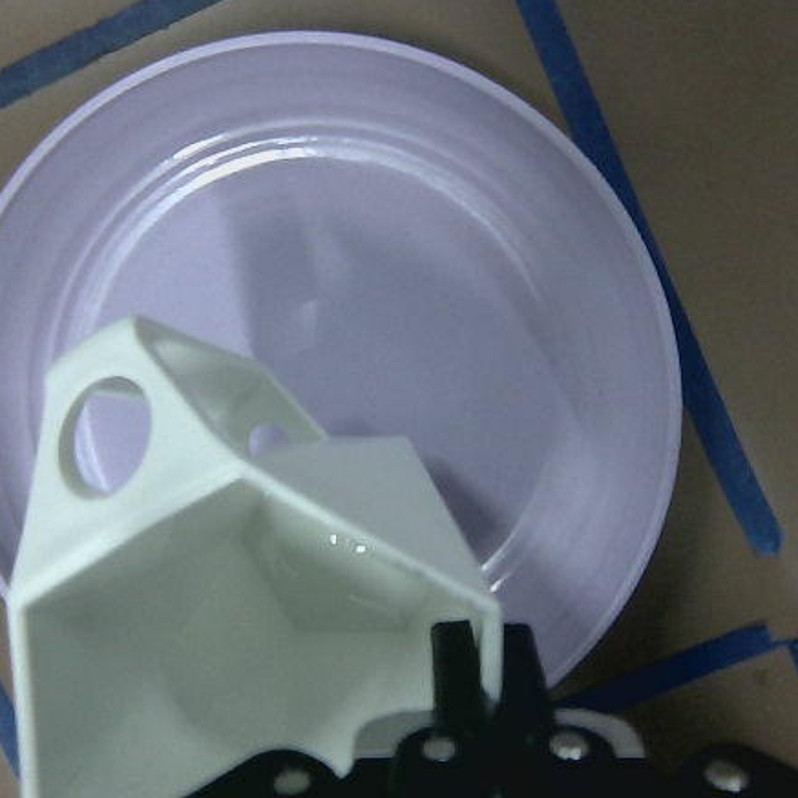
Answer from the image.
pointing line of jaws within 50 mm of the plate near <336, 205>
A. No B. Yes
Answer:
A. No
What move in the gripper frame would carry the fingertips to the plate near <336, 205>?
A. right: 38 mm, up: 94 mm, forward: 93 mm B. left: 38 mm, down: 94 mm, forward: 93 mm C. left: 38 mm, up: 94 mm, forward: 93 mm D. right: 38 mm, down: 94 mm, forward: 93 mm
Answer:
C. left: 38 mm, up: 94 mm, forward: 93 mm
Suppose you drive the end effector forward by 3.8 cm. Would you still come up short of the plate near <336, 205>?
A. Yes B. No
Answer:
A. Yes
